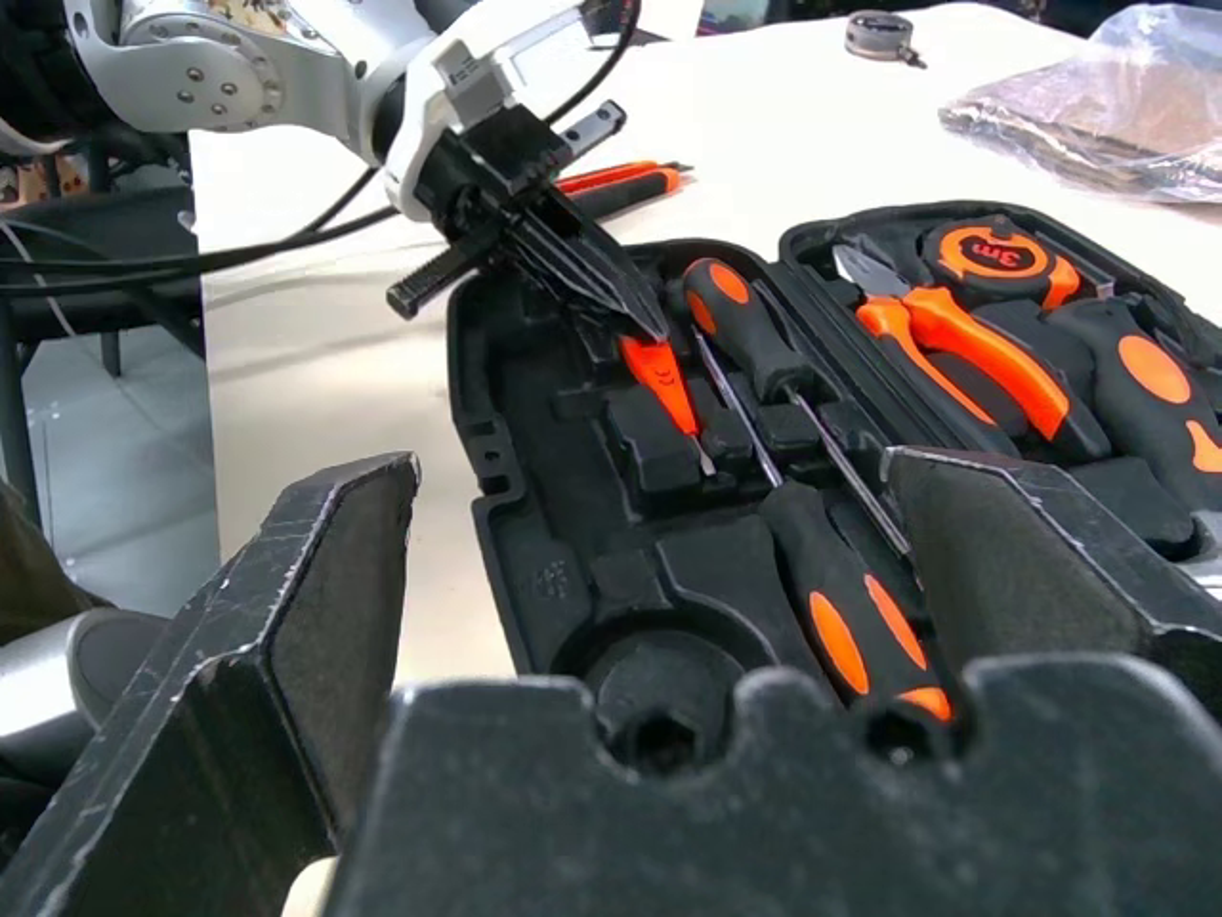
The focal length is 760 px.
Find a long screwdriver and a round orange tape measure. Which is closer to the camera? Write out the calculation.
Long screwdriver: at (728, 310), depth ~ 30.0 cm
Round orange tape measure: at (986, 258), depth ~ 33.1 cm
Comparison: 30.0 < 33.1
Answer: long screwdriver
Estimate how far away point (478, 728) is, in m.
0.046
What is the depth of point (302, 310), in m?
0.354
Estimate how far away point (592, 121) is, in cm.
31.7
